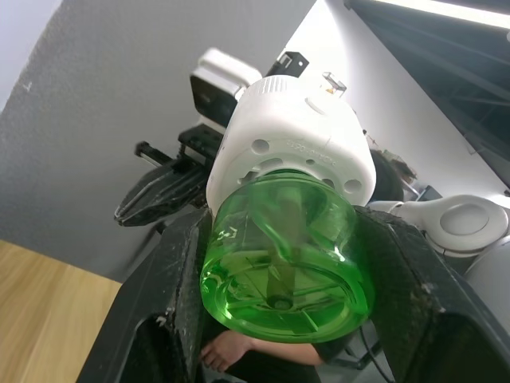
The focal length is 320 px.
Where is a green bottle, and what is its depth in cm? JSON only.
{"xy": [279, 267], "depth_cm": 7.4}
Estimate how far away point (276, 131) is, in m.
0.096
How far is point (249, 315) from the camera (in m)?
0.084
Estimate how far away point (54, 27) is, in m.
0.555
